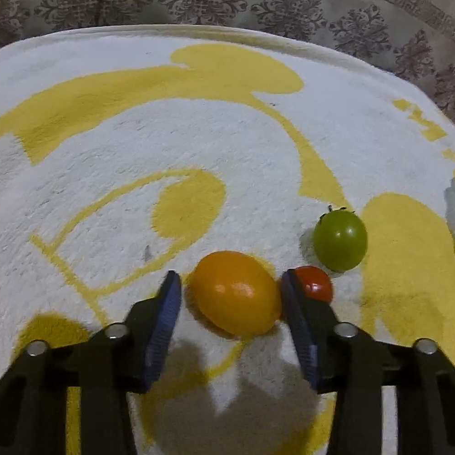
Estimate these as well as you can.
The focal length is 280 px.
Which lies at the greater depth: the orange fruit or the green tomato at (340, 240)?
Options: the orange fruit | the green tomato
=> the green tomato
I want to know how far the small red tomato at (315, 282) is from the camera.
Options: 3.1 cm | 12.7 cm | 6.3 cm
=> 12.7 cm
Please estimate how far the white towel at (107, 160) lies from the small red tomato at (315, 282).
Options: 31.8 cm | 14.6 cm | 21.5 cm
=> 14.6 cm
Along the viewing direction, how far away is the white towel?
Options: 8.2 cm | 17.0 cm
=> 17.0 cm
